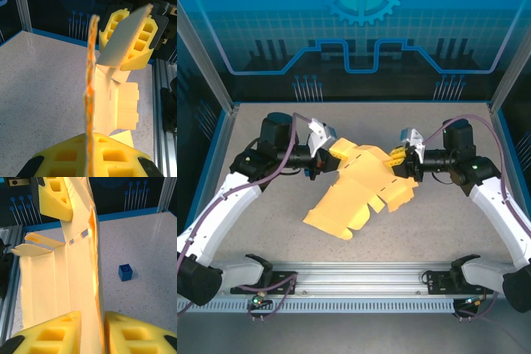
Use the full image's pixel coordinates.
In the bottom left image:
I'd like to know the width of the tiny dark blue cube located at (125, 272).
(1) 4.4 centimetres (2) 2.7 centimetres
1
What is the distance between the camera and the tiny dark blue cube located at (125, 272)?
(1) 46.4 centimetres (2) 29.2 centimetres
1
